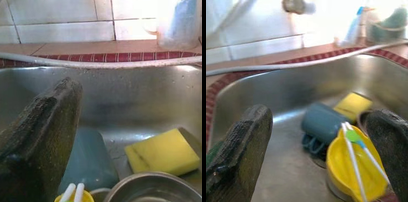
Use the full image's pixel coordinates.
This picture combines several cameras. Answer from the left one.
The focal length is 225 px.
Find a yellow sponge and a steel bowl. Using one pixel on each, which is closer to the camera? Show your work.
Yellow sponge: pixel (162, 152), depth ~ 33.4 cm
Steel bowl: pixel (157, 193), depth ~ 27.2 cm
Comparison: 27.2 < 33.4
Closer: steel bowl
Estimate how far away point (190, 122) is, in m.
0.345
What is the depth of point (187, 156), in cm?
32.3
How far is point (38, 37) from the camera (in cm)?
42.0
